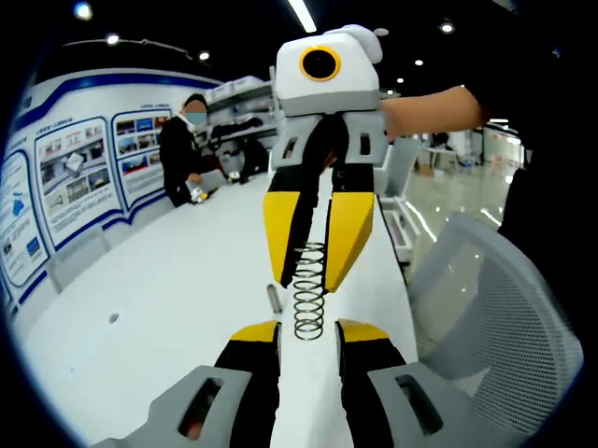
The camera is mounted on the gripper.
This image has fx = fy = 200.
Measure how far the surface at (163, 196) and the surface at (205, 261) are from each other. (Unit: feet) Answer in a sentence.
The distance from the surface at (163, 196) to the surface at (205, 261) is 7.2 feet.
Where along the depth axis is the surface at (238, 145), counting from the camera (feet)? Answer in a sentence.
The surface at (238, 145) lies at roughly 8.6 feet from the camera.
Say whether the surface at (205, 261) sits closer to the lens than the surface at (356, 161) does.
No.
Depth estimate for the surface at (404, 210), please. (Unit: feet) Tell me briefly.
The depth of the surface at (404, 210) is 2.3 feet.
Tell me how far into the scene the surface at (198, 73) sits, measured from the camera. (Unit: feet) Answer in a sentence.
The estimated depth of the surface at (198, 73) from the camera is 6.9 feet.
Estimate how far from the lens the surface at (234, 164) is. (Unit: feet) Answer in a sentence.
The distance between the camera and the surface at (234, 164) comes out to 8.0 feet.
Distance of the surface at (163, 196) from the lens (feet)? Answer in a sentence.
The range from the camera to the surface at (163, 196) is 6.6 feet.
